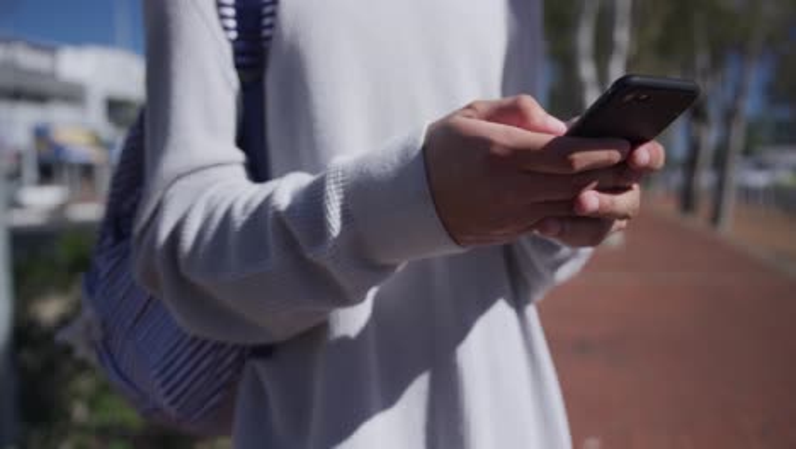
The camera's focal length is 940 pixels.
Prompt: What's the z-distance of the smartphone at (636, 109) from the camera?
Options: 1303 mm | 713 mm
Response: 713 mm

